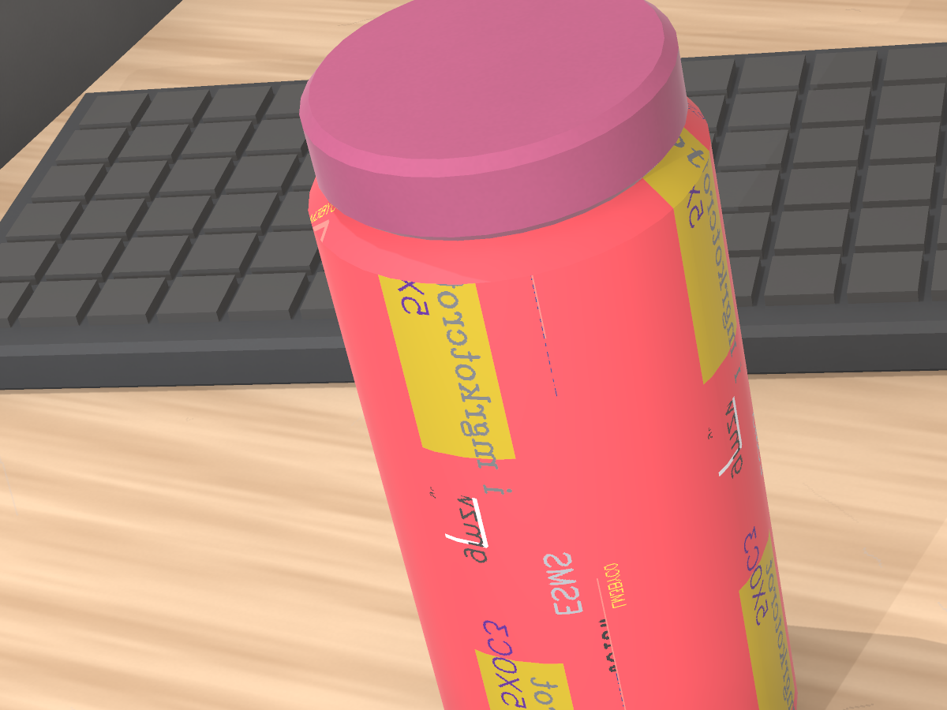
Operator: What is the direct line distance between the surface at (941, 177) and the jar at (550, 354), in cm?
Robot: 23.4
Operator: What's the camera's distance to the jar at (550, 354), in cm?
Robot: 38.4
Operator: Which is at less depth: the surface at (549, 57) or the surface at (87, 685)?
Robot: surface at (549, 57)
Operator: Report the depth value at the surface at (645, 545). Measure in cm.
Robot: 41.0
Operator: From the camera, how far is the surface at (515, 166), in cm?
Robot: 36.8
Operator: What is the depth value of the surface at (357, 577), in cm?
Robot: 53.2
